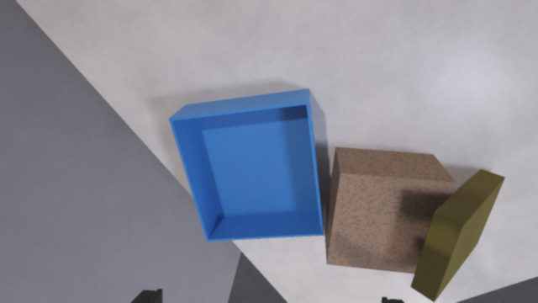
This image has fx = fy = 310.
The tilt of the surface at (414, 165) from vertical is 0°.
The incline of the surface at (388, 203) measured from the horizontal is 0°.
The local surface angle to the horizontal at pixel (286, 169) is 0°.
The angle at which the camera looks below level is 64°.
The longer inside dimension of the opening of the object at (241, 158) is 6.1 inches.
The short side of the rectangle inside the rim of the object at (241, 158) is 5.4 inches.
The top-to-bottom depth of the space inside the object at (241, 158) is 1.8 inches.
